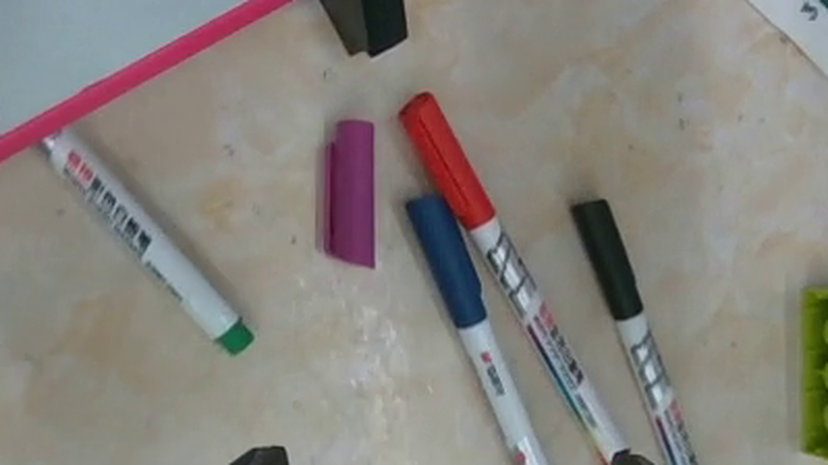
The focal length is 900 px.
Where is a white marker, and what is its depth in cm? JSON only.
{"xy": [73, 158], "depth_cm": 22.9}
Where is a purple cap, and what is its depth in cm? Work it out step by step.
Location: (349, 237)
Opposite edges: (349, 121), (349, 262)
Span in pixels = 262 - 121 = 141 px
Actual span ~ 4.0 cm
Depth = focal length * actual span / span in pixels = 900 * 4.0 / 141 = 25.5 cm
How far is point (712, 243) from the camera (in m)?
0.316
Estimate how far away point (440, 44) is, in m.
0.269
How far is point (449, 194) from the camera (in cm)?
26.5
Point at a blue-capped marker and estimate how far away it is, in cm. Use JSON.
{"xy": [428, 210], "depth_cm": 26.5}
